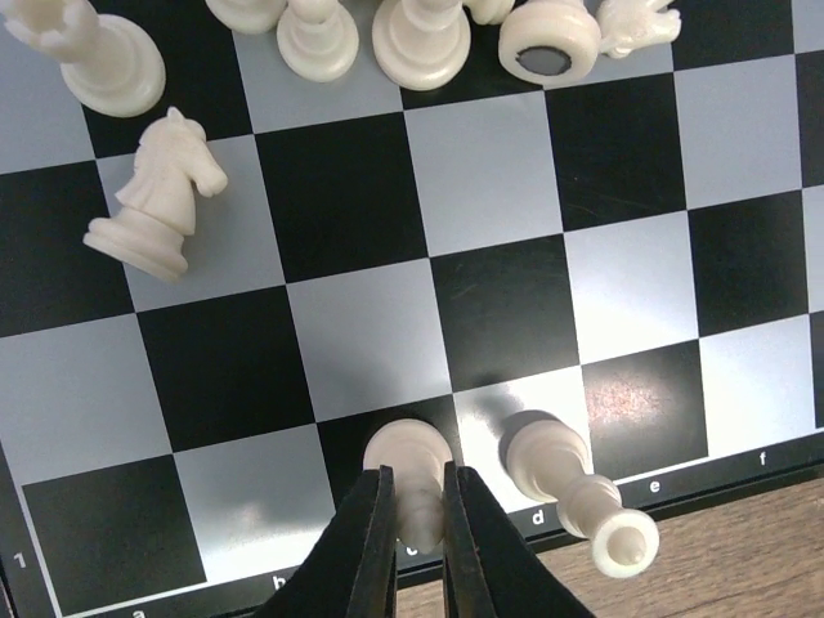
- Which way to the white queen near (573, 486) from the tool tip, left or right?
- In this image, the white queen near (573, 486) sits on the gripper's right.
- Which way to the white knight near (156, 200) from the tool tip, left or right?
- In this image, the white knight near (156, 200) sits on the gripper's left.
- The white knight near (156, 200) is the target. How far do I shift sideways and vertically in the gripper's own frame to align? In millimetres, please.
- The sideways and vertical offset from the gripper's axis to the white knight near (156, 200) is 49 mm to the left and 52 mm up.
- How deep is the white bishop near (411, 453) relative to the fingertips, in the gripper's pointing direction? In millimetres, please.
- Projected onto the approach axis, the distance from the fingertips to the white bishop near (411, 453) comes to 14 mm.
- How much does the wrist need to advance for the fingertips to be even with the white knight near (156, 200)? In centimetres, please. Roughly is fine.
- To be level with the white knight near (156, 200), the gripper must still advance 2 cm.
